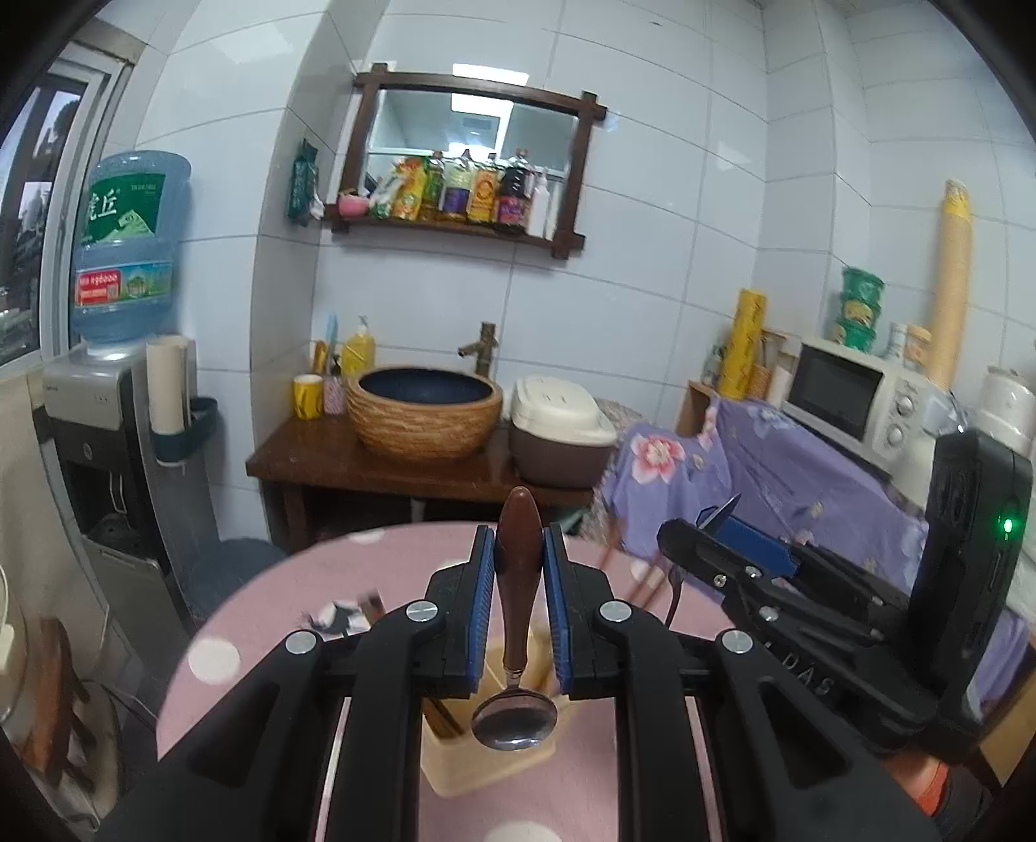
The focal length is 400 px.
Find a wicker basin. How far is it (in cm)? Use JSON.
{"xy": [425, 415], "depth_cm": 79.2}
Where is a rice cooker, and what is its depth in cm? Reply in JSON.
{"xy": [561, 431], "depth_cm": 79.1}
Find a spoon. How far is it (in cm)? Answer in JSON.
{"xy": [517, 583], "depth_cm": 11.5}
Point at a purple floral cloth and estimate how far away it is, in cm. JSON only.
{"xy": [810, 493], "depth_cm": 76.1}
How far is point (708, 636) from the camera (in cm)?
48.6
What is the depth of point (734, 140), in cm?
100.8
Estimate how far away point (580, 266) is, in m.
1.14
